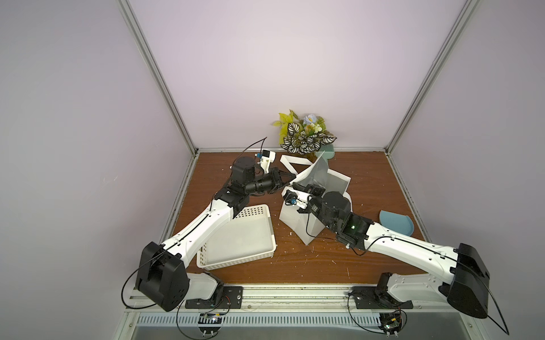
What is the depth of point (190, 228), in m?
0.479
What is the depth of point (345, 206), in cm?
52.5
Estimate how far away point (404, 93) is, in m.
0.979
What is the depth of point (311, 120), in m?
0.986
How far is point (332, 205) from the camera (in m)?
0.527
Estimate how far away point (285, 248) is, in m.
0.867
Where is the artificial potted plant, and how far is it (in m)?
(305, 136), 0.947 m
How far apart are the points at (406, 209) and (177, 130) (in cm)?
123.3
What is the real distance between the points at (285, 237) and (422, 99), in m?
0.904
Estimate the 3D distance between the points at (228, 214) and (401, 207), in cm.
85.3
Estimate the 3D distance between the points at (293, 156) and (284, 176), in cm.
11.1
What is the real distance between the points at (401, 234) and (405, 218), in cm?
53.5
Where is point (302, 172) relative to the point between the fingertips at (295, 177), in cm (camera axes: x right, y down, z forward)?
2.5, -1.5, 2.1
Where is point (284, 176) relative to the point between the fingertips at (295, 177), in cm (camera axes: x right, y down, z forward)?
-3.8, -0.3, -0.6
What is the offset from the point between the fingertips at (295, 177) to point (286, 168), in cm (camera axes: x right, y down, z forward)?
-3.0, -3.2, 3.0
